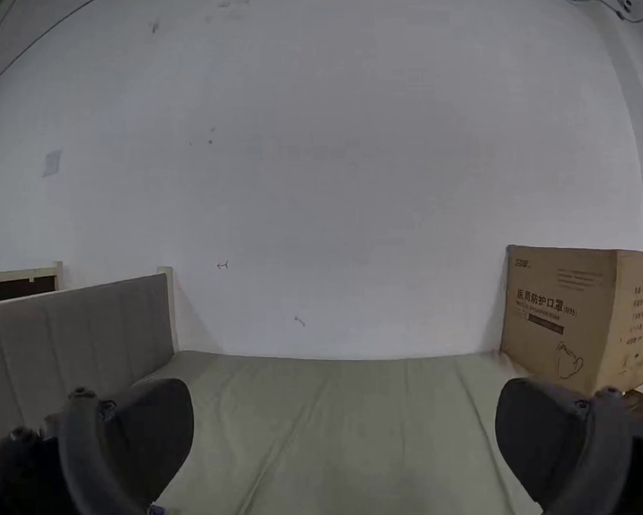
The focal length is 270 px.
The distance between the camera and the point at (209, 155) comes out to 1101 mm.
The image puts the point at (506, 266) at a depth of 1051 mm.
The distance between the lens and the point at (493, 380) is 790 mm.
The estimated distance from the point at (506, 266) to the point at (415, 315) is 488 mm.
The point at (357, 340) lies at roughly 1103 mm from the camera.
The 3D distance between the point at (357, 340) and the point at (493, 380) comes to 570 mm.
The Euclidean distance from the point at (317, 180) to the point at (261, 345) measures 734 mm.
